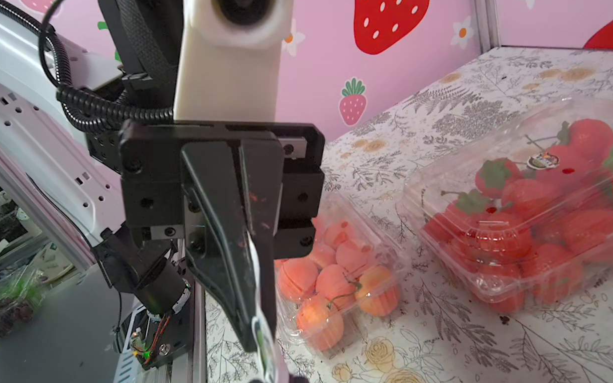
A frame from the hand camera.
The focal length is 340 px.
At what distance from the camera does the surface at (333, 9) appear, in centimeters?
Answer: 71.1 centimeters
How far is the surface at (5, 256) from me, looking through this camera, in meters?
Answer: 1.042 meters
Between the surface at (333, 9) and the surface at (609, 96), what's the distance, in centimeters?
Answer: 47.0 centimeters
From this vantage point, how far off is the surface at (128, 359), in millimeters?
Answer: 431 millimeters
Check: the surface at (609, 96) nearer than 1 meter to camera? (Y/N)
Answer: Y
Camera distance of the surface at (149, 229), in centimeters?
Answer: 16.9 centimeters
